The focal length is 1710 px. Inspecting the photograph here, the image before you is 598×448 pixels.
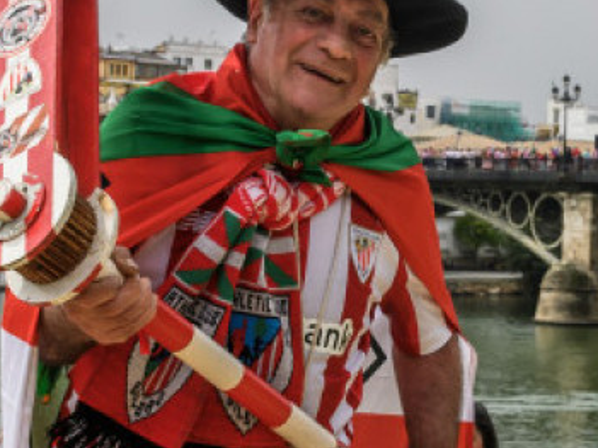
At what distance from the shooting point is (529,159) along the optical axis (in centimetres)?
5945

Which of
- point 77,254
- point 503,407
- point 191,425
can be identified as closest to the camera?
point 77,254

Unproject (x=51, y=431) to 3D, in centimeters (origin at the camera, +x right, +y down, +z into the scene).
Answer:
(-37, 31, 257)

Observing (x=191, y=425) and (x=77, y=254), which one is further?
(x=191, y=425)

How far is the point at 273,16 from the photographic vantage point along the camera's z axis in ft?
8.98

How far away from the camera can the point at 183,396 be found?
2.54 metres

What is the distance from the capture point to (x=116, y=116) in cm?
260

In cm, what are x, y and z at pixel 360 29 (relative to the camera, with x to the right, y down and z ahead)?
(10, -31, 275)

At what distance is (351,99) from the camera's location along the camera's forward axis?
2.71 metres

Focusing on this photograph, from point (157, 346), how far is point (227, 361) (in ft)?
0.60

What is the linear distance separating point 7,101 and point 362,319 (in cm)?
78

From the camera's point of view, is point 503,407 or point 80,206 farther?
point 503,407

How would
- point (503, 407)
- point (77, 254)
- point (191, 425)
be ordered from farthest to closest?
point (503, 407) > point (191, 425) > point (77, 254)

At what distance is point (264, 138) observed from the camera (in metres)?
2.63

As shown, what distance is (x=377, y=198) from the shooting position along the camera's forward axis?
9.10 feet

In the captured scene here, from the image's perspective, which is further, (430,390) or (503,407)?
(503,407)

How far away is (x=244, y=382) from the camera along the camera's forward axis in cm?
241

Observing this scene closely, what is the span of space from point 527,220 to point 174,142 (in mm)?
50948

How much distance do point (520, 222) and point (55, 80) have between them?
5166 centimetres

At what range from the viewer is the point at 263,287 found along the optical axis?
2.61 meters

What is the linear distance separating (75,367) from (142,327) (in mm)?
339

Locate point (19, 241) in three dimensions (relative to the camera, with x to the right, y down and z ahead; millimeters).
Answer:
(-335, 20, 2052)

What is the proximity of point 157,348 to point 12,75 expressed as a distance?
52 centimetres
